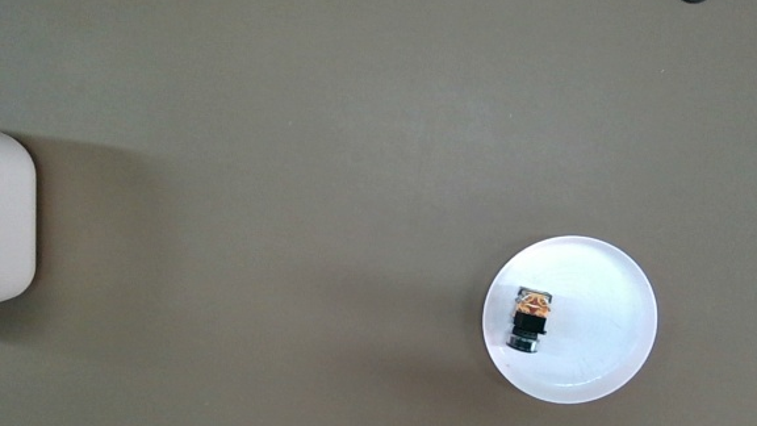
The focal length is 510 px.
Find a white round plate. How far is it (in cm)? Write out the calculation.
Pixel: (597, 343)
Edges: (508, 380), (630, 258)
Apparent size = sqrt((630 - 508)**2 + (380 - 258)**2) = 173 px
Real size ~ 18.5 cm
Distance = focal length * real size / apparent size = 510 * 18.5 / 173 = 54.5 cm
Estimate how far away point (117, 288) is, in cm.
60.6
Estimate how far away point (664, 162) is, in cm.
53.2
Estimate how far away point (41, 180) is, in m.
0.594
